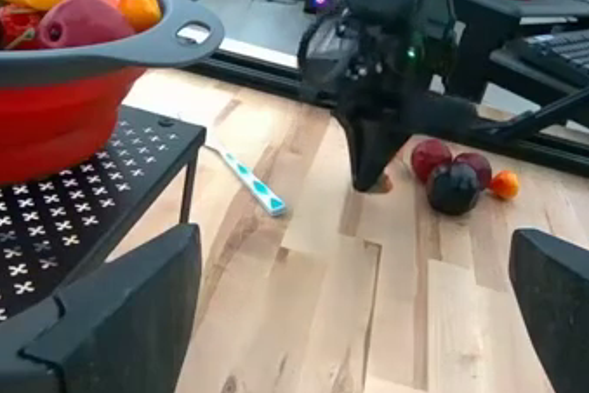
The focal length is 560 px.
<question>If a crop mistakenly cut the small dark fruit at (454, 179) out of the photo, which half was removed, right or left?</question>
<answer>right</answer>
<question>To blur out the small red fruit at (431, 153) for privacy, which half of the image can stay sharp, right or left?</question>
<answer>left</answer>
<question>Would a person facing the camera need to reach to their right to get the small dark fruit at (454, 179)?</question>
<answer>no</answer>
